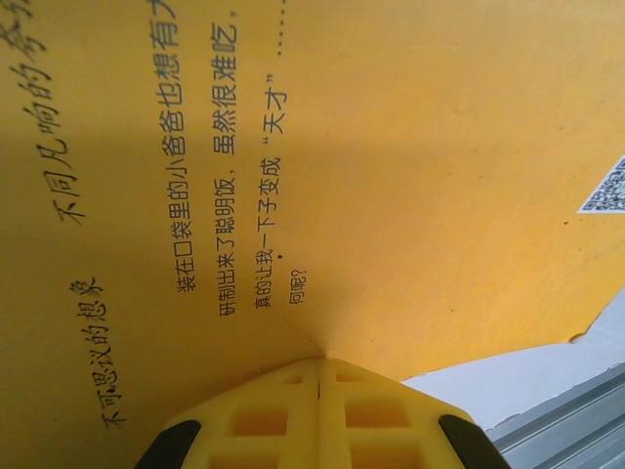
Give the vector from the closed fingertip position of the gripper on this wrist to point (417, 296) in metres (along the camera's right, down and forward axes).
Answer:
(0.024, -0.019, 0.000)

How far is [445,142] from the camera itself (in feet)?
0.240

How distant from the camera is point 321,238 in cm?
7.6

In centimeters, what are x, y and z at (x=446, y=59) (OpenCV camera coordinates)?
(2.3, -2.9, 6.4)

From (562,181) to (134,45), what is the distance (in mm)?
91

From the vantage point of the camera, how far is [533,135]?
0.079 m

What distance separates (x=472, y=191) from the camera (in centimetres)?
8.2

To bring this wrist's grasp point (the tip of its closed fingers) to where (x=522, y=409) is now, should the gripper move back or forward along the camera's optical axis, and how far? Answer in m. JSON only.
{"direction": "forward", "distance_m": 0.058}

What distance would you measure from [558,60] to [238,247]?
0.226 feet

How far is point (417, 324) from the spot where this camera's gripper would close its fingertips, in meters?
0.028

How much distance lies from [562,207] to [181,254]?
8.9cm

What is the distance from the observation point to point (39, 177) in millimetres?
55

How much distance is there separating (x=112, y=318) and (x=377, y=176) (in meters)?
0.055

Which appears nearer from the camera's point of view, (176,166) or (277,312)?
(176,166)

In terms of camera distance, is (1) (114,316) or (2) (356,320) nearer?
(1) (114,316)

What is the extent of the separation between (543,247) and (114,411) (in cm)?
11.0

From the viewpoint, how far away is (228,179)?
0.210 ft

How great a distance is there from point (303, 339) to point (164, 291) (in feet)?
0.109

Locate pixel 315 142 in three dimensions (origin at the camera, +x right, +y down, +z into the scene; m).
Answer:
(0.000, -0.015, 0.065)

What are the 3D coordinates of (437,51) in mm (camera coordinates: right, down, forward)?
(21, -30, 63)

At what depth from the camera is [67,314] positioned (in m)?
0.066

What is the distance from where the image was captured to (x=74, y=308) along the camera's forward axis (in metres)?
0.066

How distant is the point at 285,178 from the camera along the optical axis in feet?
0.220

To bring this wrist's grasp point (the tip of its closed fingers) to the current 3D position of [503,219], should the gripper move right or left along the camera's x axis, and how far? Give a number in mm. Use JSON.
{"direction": "right", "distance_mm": 43}

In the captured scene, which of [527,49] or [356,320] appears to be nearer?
[527,49]
